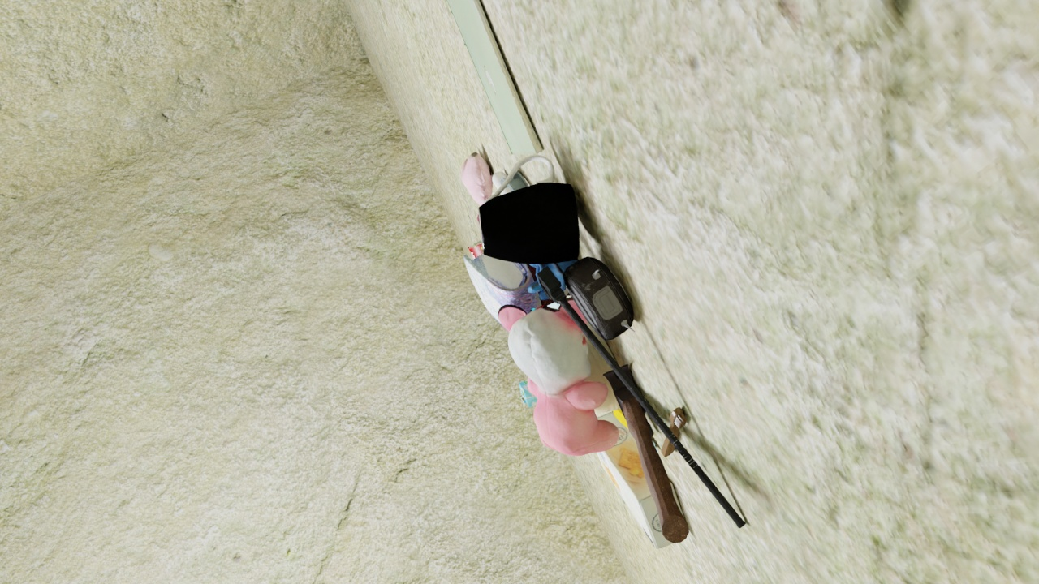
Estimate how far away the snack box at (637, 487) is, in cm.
113.6
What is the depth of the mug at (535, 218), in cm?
80.0
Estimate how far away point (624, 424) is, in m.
1.07
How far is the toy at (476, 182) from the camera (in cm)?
132.5
